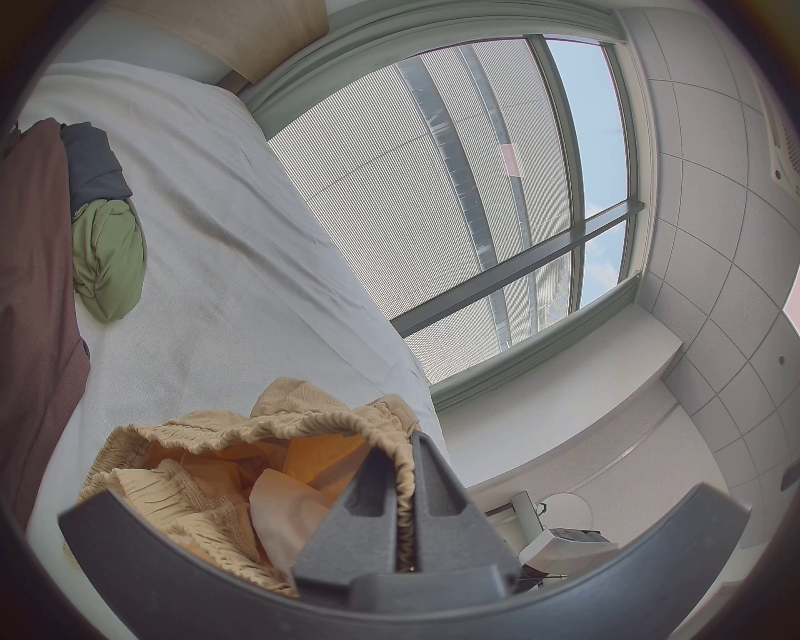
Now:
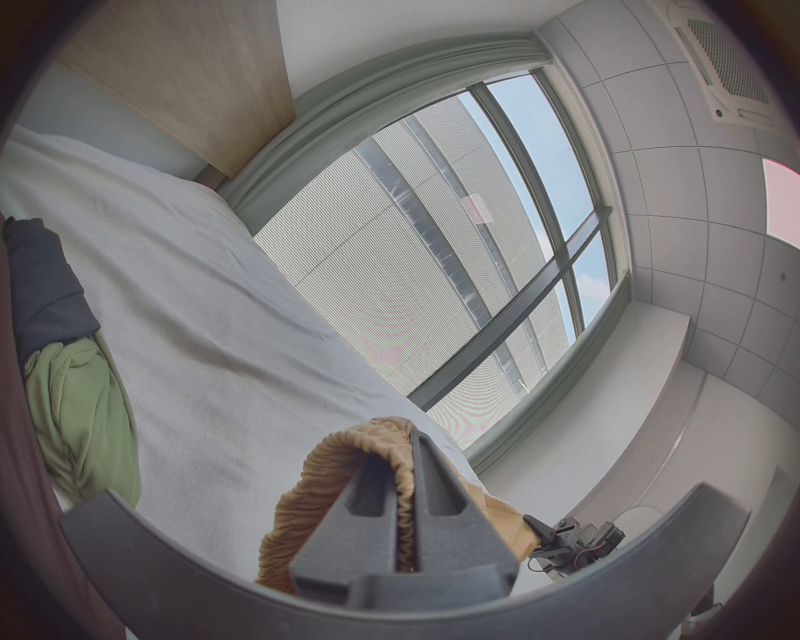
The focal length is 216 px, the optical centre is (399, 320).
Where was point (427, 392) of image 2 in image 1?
[410, 319]
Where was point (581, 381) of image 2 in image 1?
[559, 357]
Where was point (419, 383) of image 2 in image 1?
[403, 309]
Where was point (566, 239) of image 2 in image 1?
[588, 216]
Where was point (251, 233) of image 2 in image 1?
[266, 136]
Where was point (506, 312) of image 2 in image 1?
[509, 264]
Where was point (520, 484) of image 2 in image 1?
[474, 430]
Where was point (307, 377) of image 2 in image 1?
[291, 267]
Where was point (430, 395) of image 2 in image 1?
[412, 323]
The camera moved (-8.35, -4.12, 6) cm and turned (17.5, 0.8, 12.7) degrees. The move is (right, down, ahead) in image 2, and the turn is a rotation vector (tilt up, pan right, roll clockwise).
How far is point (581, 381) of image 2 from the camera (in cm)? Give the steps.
Match in image 1: (559, 357)
Lens distortion: too large to triangulate
Depth by eye ≈ 170.1 cm
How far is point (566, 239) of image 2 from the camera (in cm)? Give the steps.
Match in image 1: (588, 216)
Lens distortion: too large to triangulate
Depth by eye ≈ 153.5 cm
